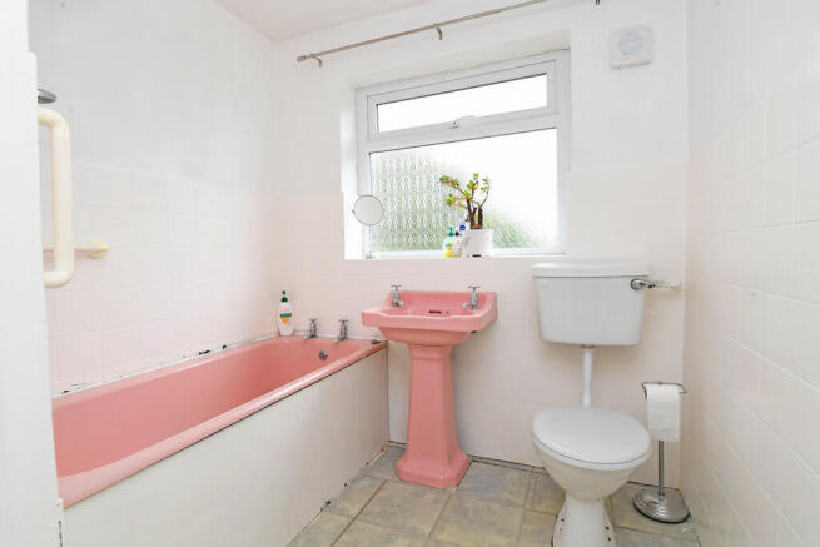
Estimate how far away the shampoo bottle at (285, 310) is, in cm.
233.5
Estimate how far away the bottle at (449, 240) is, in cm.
207.8
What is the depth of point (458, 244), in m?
2.059
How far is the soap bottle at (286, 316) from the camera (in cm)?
233.5
